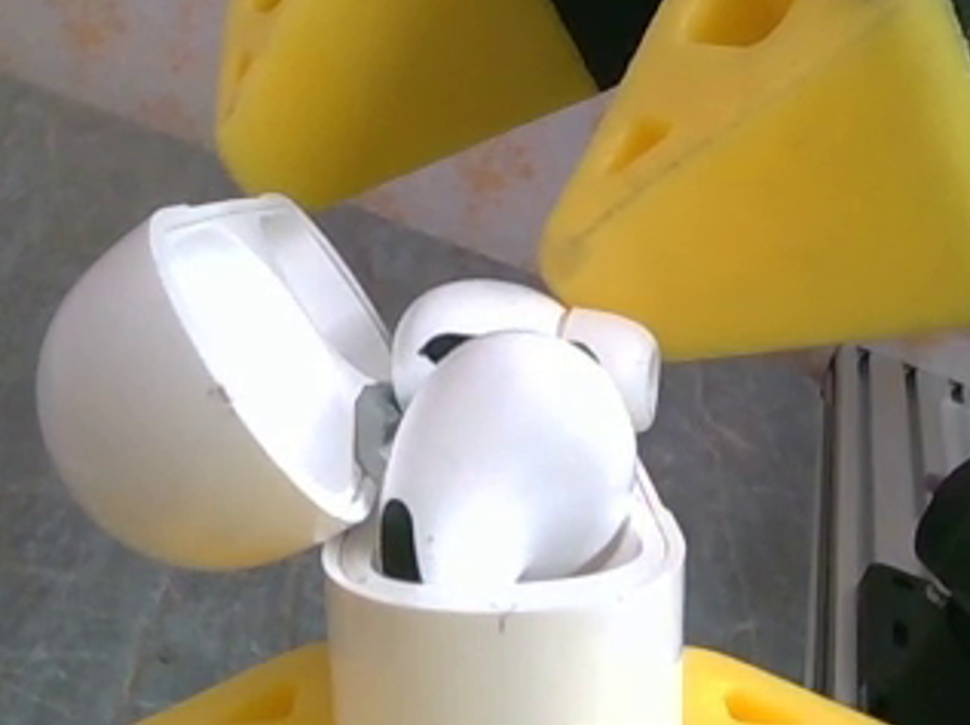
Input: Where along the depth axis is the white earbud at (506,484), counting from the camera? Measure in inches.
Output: Approx. 2.8 in
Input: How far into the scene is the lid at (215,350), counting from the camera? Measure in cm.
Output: Approx. 7.6 cm
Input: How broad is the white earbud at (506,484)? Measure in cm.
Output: Approx. 1.5 cm
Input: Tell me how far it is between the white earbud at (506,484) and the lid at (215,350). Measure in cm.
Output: Approx. 2.0 cm
